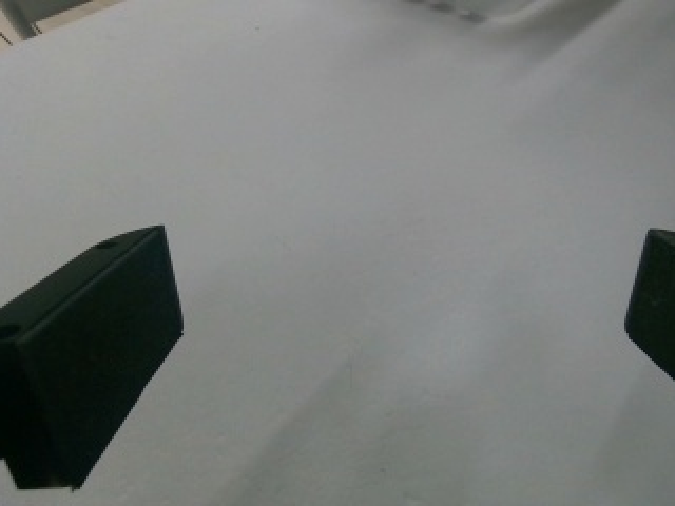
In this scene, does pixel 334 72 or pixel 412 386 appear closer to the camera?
pixel 412 386

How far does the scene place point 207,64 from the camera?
0.28 m

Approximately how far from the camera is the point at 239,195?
0.20m

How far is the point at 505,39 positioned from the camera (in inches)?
10.20

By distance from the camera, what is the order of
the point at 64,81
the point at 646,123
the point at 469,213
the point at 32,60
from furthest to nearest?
the point at 32,60, the point at 64,81, the point at 646,123, the point at 469,213

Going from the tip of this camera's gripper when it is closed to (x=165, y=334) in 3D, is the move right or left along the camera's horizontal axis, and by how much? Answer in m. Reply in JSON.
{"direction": "left", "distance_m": 0.051}

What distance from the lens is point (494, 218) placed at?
6.82 inches

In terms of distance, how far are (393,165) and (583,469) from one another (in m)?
0.13

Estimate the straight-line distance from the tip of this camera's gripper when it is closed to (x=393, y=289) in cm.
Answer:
5.0

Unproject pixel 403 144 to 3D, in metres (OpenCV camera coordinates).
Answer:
(0.031, -0.050, 0.209)

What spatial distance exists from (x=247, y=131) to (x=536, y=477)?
0.19 m

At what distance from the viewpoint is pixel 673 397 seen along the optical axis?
12.2 centimetres

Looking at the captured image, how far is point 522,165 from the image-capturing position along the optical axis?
0.623 ft

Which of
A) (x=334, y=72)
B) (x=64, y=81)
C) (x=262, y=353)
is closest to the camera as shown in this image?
(x=262, y=353)

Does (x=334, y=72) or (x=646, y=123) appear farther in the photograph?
(x=334, y=72)

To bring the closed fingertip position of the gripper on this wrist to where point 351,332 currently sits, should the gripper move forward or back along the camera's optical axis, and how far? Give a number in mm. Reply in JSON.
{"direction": "forward", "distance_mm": 40}

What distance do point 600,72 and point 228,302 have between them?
215 mm

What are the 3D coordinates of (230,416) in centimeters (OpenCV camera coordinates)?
(-3.1, 4.9, 13.8)

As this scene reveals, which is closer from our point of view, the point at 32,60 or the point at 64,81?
the point at 64,81

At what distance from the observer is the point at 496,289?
153mm

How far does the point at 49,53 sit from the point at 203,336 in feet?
0.88

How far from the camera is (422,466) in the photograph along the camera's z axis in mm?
121

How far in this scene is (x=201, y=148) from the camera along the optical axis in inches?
8.91

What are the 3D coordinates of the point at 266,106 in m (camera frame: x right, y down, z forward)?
(-0.037, -0.077, 0.243)

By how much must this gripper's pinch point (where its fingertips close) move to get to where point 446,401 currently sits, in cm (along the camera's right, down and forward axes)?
(1.4, 4.1, 2.1)

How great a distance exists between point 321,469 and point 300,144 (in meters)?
0.14

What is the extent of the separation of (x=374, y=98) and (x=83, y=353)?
7.86 inches
